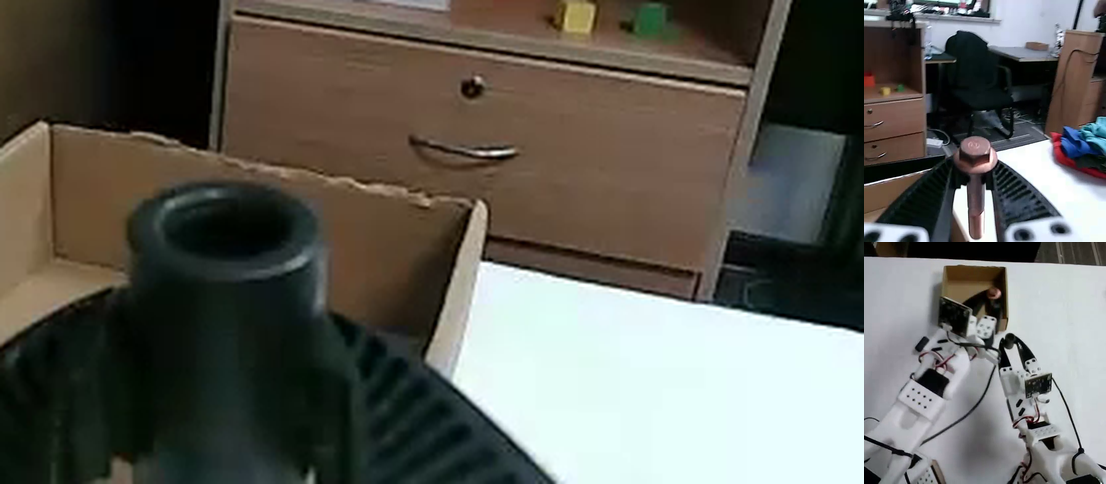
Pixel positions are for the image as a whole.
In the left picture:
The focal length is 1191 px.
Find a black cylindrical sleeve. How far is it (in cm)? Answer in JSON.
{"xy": [226, 339], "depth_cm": 11.8}
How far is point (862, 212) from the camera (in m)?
2.038
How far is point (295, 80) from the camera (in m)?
1.271
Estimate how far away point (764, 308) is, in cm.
208.4
